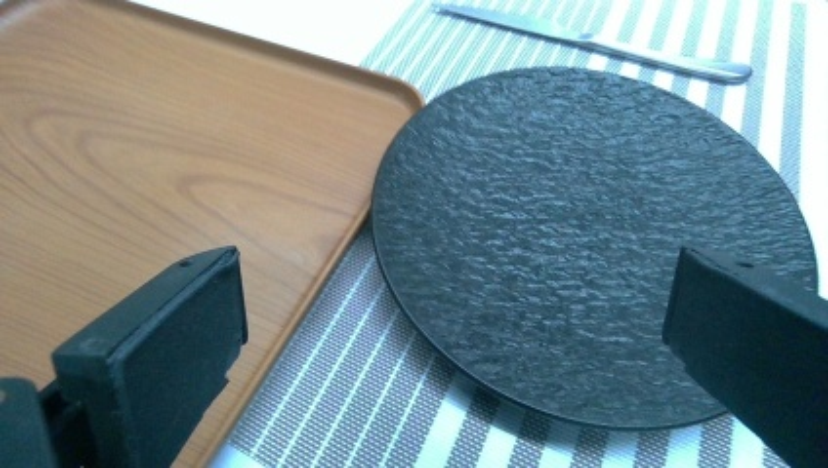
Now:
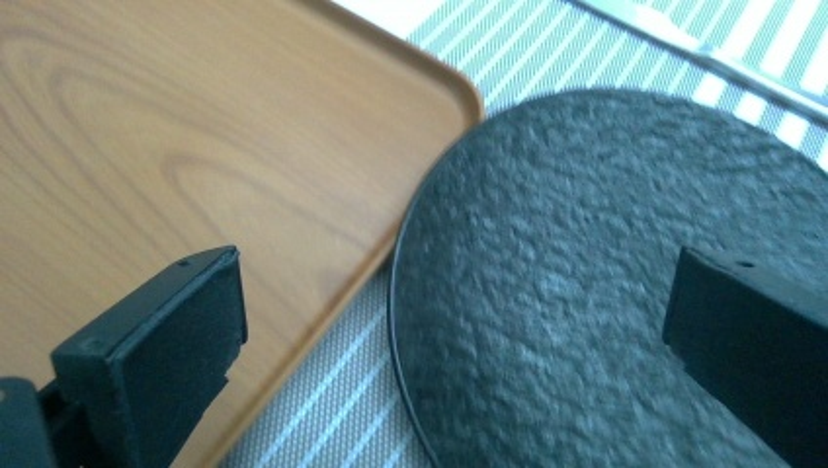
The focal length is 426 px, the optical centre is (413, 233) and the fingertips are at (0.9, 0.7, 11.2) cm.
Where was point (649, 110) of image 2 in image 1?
[548, 80]
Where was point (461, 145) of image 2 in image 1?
[410, 125]
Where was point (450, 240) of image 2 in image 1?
[414, 193]
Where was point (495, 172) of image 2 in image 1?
[439, 141]
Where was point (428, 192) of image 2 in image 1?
[390, 161]
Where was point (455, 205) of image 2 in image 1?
[414, 168]
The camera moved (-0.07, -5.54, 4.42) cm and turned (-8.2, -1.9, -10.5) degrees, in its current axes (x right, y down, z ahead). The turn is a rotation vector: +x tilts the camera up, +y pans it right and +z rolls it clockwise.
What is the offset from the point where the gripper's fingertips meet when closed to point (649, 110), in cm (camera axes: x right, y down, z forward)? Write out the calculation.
Same point in image 1: (548, 80)
Lens distortion: small
Corrected for the turn = (548, 80) rotated by (8.2, 1.9, 10.5) degrees = (606, 36)
Parallax in y = 36 - 110 = -74 px
Pixels from centre = 36 - 233 = -197 px
Depth = (focal length · move down - pixels from centre · move ahead) / parallax = (426 · (-5.54) - (-197) · 4.42) / (-74) = (-2360.04 - (-870.74)) / (-74) = -1489.3 / (-74) = 20.1 cm
Right of the camera = (x - centre x) · depth / focal length = (649 - 413) · 20.1 / 426 = 11.1 cm
Down from the camera = (y - centre y) · depth / focal length = (110 - 233) · 20.1 / 426 = -5.8 cm
From the fingertips = (right, down, depth) - fingertips = (11.1, -5.8, 20.1) - (0.9, 0.7, 11.2) = (10.2, -6.5, 8.9) cm
Between the fingers? no
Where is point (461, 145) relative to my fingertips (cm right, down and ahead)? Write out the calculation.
Same point in image 1: (410, 125)
Lens distortion: small
Corrected for the turn = (410, 125) rotated by (8.2, 1.9, 10.5) degrees = (451, 60)
Parallax in y = 60 - 145 = -85 px
Pixels from centre = 60 - 233 = -173 px
Depth = (focal length · move down - pixels from centre · move ahead) / parallax = (426 · (-5.54) - (-173) · 4.42) / (-85) = (-2360.04 - (-764.66)) / (-85) = -1595.38 / (-85) = 18.8 cm
Right of the camera = (x - centre x) · depth / focal length = (461 - 413) · 18.8 / 426 = 2.1 cm
Down from the camera = (y - centre y) · depth / focal length = (145 - 233) · 18.8 / 426 = -3.9 cm
From the fingertips = (right, down, depth) - fingertips = (2.1, -3.9, 18.8) - (0.9, 0.7, 11.2) = (1.2, -4.6, 7.6) cm
Between the fingers? no
